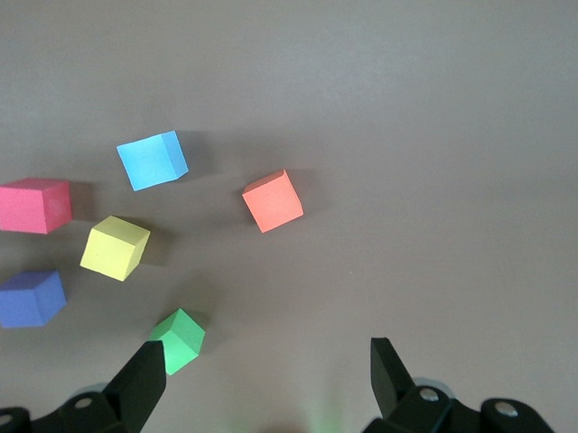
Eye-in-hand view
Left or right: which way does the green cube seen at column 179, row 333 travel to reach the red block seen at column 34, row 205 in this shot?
Left
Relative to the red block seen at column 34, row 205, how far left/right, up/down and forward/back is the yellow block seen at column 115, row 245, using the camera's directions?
9.5cm right; 5.5cm down; 2.3cm forward
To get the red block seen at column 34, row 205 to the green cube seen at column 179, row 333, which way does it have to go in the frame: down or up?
Down
